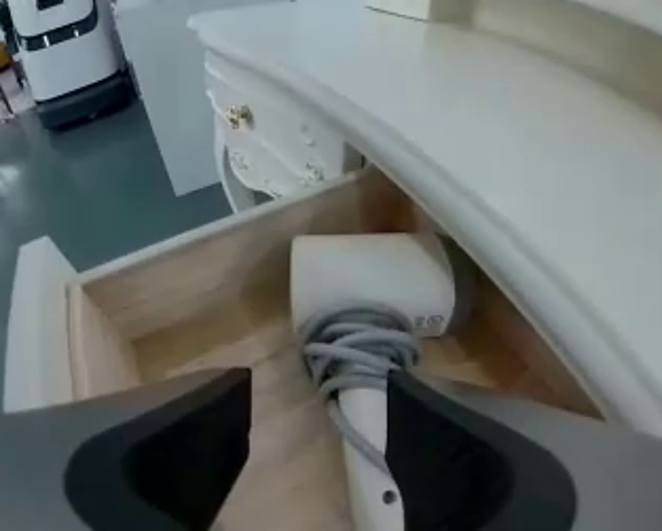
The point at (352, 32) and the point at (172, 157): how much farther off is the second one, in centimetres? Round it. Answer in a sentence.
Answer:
In this image, the point at (172, 157) is behind the point at (352, 32) by roughly 82 centimetres.
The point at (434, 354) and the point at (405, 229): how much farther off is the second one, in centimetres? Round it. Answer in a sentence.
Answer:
In this image, the point at (405, 229) is behind the point at (434, 354) by roughly 7 centimetres.
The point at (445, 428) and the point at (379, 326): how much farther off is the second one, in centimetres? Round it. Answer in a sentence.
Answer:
In this image, the point at (379, 326) is behind the point at (445, 428) by roughly 12 centimetres.
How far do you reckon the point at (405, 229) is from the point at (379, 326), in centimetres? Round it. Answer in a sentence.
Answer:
Taking depth into account, the point at (405, 229) and the point at (379, 326) are 14 centimetres apart.
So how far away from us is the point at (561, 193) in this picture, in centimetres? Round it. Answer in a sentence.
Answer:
The point at (561, 193) has a depth from the camera of 15 centimetres.
